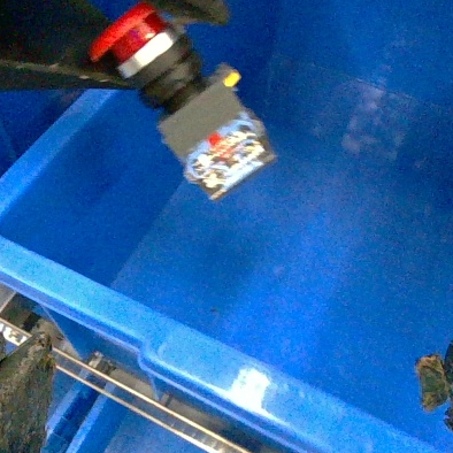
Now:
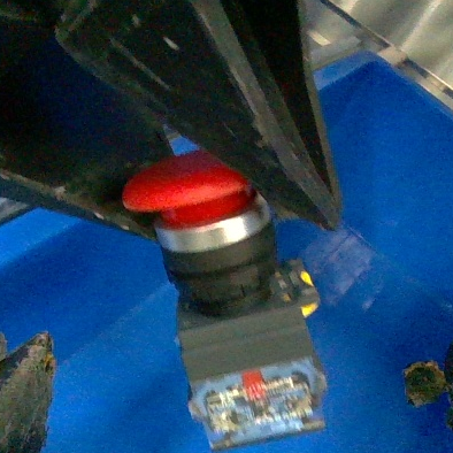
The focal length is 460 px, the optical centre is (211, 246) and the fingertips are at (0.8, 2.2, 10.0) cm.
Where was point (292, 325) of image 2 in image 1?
[223, 95]
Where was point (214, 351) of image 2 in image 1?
[183, 130]
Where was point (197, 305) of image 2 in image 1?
[163, 106]
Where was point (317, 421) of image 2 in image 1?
[270, 155]
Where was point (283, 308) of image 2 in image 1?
[212, 85]
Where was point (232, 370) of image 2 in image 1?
[200, 138]
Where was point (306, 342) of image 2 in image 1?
[235, 102]
